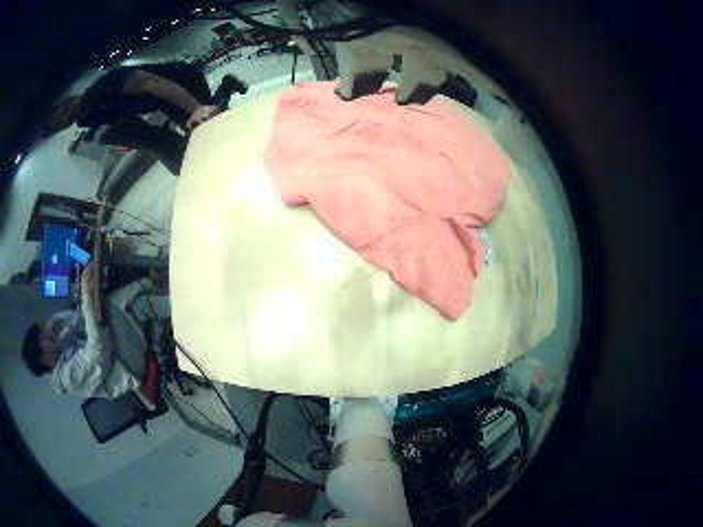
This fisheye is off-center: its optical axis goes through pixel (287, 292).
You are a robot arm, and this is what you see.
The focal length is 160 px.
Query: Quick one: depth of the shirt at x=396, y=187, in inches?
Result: 8.2 in
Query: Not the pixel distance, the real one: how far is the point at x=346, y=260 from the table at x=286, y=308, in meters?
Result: 0.122 m
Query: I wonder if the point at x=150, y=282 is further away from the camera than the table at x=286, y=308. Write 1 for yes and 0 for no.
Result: 1
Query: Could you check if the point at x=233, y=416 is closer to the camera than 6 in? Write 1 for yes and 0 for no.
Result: 0
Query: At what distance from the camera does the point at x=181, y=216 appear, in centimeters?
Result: 34.9 cm
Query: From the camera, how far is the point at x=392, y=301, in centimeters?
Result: 22.2 cm
